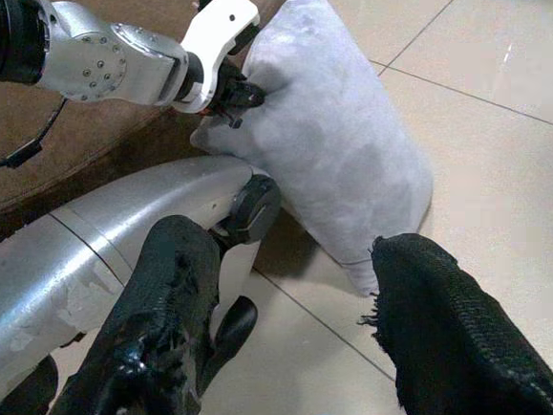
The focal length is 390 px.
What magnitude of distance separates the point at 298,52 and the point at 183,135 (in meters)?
0.18

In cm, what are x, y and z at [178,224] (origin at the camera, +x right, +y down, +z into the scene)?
(-2.3, 0.4, 9.0)

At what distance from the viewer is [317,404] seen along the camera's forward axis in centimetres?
60.4

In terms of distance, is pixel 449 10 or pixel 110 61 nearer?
pixel 110 61

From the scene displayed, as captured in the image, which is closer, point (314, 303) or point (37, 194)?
point (37, 194)

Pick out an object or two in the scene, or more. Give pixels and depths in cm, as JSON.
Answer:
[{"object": "pillow", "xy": [334, 143], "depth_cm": 47.6}]

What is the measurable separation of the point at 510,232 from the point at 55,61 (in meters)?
0.69

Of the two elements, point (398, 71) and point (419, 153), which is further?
point (398, 71)

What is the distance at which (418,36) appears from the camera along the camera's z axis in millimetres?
918

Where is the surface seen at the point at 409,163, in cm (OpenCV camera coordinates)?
(19.3, -6.5, 57.3)

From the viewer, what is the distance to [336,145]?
47.8cm

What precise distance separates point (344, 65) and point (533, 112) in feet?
1.71

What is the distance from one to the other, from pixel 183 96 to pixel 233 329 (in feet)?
1.43

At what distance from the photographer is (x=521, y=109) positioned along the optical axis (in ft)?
2.59

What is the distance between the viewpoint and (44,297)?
266 millimetres

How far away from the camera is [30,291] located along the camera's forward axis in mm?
264

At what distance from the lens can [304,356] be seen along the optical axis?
64.6cm

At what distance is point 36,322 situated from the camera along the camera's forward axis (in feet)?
0.86
